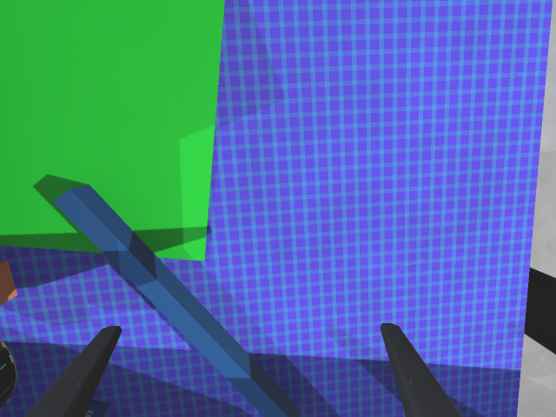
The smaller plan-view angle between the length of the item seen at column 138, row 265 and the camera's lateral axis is 52°.
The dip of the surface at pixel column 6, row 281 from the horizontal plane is 90°.
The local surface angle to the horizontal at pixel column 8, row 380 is 90°.
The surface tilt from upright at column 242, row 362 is 1°.
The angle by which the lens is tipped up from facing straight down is 11°.
